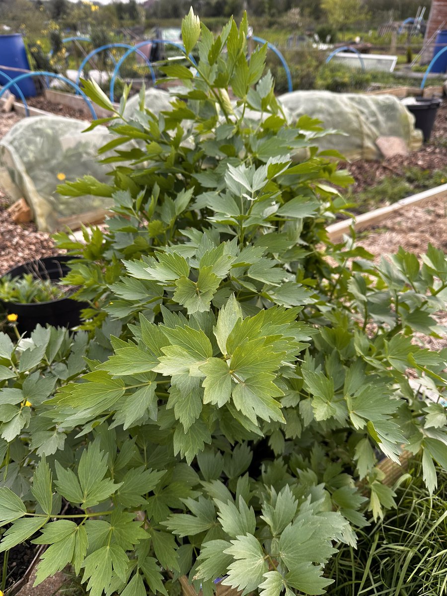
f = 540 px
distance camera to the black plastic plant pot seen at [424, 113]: 3567mm.
